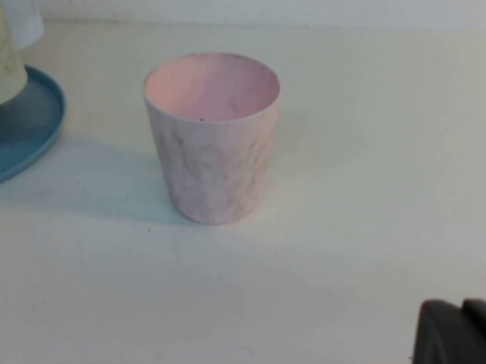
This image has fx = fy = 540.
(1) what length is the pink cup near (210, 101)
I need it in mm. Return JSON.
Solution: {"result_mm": 110}
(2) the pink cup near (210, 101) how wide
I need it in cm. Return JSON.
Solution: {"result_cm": 6.9}
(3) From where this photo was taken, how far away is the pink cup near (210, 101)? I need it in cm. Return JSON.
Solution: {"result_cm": 36.9}
